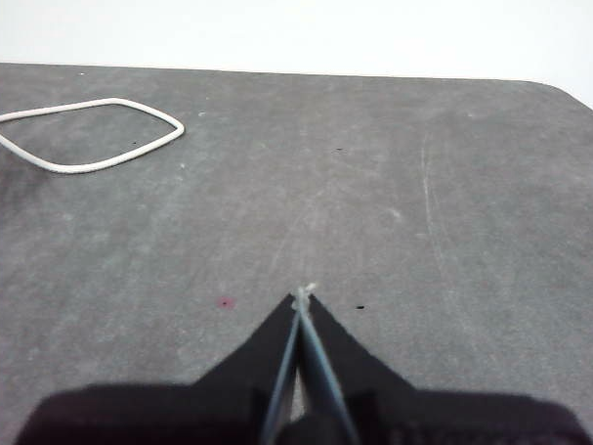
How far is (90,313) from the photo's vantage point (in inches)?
10.89

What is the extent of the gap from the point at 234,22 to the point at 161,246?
46.1 cm

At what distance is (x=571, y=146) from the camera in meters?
0.508

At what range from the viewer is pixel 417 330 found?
27.4cm

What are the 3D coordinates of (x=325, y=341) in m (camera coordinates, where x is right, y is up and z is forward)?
(0.007, -0.026, 0.098)

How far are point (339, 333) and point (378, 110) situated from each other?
52.2 centimetres

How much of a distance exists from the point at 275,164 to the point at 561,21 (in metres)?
0.540

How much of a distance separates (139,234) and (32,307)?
3.50 inches

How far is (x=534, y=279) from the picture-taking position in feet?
1.036

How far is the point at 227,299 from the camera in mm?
291

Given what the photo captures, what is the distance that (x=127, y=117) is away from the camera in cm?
52.8

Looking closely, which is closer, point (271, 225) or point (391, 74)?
point (271, 225)

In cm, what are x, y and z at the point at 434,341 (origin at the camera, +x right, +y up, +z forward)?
(8.4, -7.2, 26.7)

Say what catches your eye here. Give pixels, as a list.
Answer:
- white power cord (85,134)

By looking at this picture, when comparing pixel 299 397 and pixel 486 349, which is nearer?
pixel 299 397

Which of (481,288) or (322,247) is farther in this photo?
(322,247)

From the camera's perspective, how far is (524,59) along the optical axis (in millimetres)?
698

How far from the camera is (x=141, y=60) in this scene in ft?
2.273
